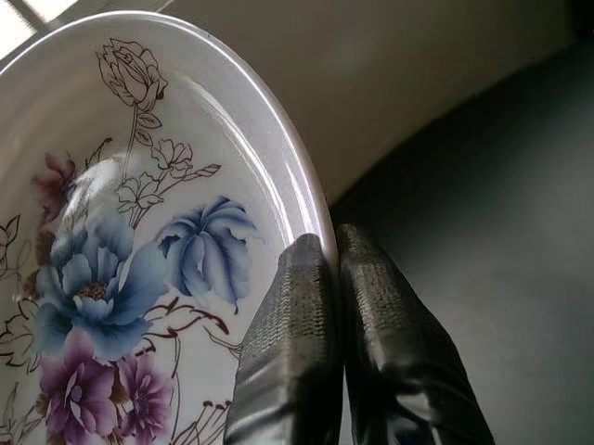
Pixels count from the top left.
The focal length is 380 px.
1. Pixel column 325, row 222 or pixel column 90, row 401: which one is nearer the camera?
Pixel column 325, row 222
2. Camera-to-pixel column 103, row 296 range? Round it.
0.15 m
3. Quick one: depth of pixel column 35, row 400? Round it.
0.15 m
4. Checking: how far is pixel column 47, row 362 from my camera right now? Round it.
0.15 m
